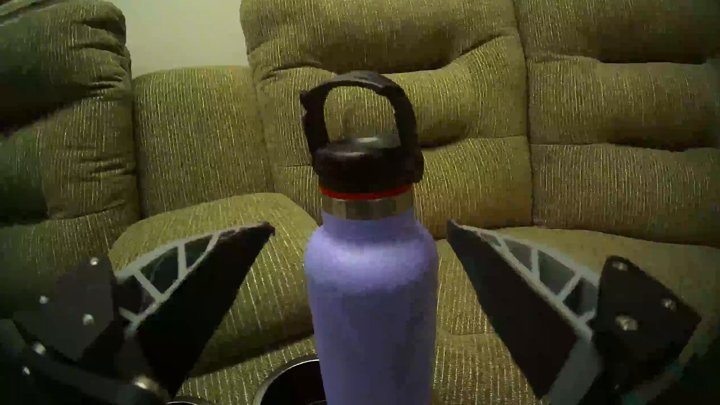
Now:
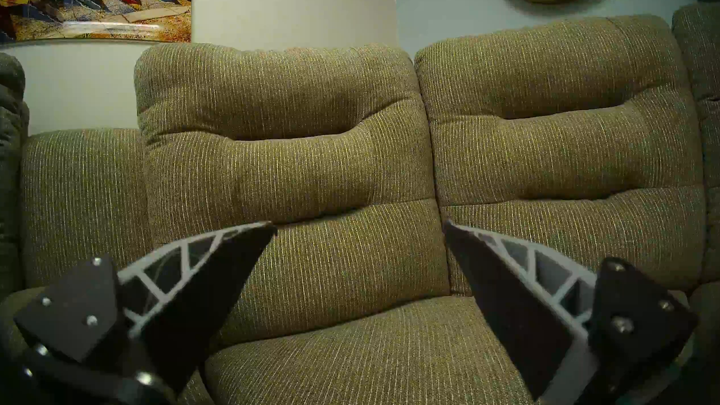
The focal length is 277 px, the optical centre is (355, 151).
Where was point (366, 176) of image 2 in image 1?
[464, 111]
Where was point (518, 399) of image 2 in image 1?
hidden
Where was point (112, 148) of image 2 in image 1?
[228, 83]
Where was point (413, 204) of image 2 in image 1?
[507, 140]
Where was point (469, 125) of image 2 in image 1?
[567, 65]
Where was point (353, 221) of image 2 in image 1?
[449, 153]
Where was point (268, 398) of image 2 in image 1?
hidden
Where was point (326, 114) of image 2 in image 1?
[425, 49]
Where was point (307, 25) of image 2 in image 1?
out of view
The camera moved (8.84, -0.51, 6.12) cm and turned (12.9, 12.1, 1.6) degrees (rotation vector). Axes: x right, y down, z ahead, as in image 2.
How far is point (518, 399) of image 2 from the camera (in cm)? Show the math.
Match in image 1: hidden, so can't triangulate
Depth: about 24.8 cm
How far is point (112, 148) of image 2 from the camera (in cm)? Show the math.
Match in image 1: (228, 83)
Lens distortion: too large to triangulate
Depth: about 55.8 cm
